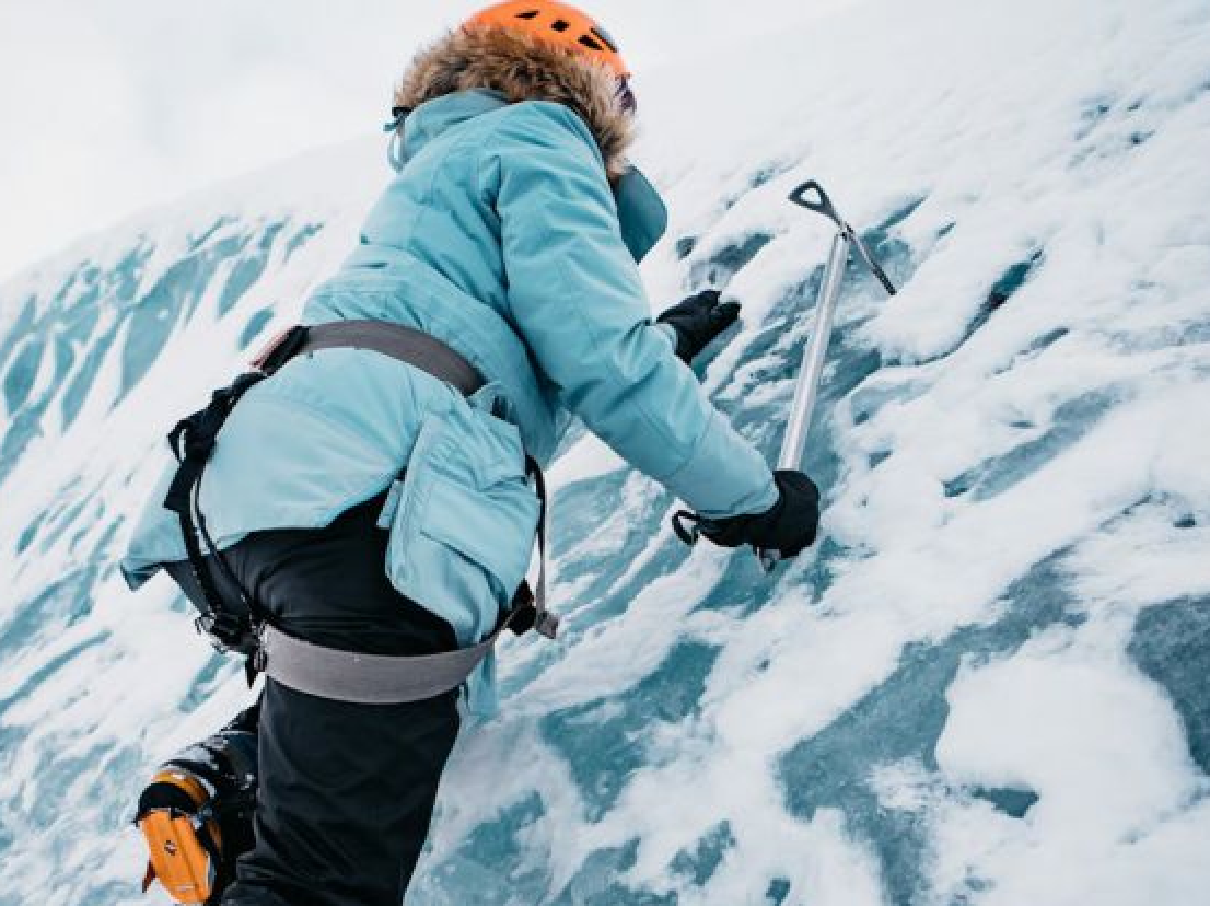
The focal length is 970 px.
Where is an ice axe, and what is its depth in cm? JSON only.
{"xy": [817, 329], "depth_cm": 130.7}
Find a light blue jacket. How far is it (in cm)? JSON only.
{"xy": [534, 340], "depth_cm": 99.9}
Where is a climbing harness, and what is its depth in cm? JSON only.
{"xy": [228, 591], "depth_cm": 100.9}
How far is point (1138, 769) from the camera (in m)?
0.739
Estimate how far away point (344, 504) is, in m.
0.866
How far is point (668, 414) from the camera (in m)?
0.963
